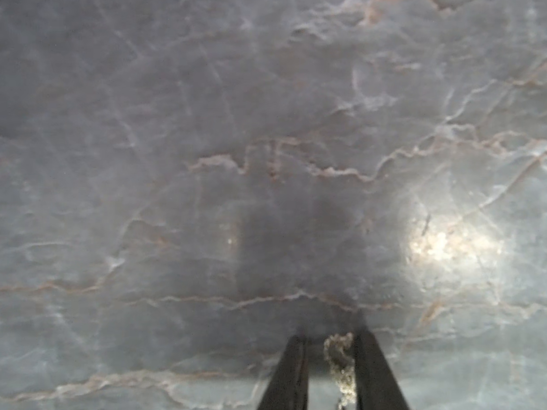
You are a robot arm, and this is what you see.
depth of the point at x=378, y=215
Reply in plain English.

Close to 8.2 cm.

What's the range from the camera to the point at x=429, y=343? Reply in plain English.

Roughly 9.4 cm from the viewpoint.

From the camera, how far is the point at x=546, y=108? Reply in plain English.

6.6 cm.

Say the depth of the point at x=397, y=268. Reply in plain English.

Approximately 8.7 cm.

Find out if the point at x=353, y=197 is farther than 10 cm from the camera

no

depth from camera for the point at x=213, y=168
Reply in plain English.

Approximately 8.5 cm.

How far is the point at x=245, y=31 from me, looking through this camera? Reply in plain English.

The depth is 7.2 cm.

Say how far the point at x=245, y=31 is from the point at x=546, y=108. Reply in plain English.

I'd say 7.9 cm.

